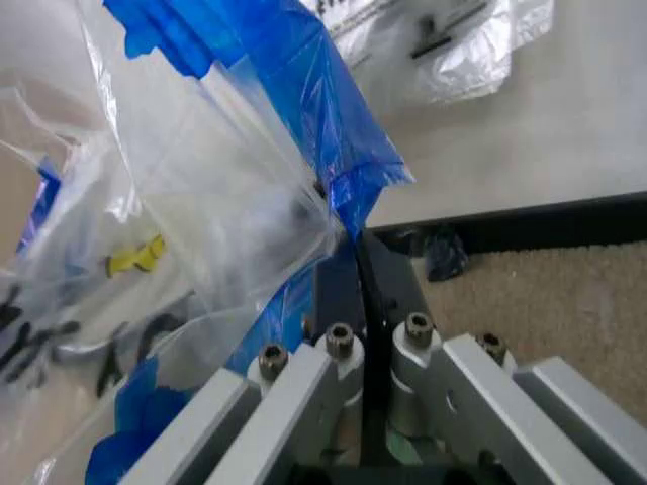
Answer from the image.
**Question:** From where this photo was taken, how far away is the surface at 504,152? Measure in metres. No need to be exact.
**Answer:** 0.41

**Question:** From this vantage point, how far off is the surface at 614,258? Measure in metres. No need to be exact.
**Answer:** 0.38

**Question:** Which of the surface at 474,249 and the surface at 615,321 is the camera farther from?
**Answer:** surface at 474,249

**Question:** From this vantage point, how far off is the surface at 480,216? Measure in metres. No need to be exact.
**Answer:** 0.47

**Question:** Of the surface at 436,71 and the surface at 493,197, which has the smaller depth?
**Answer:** surface at 436,71

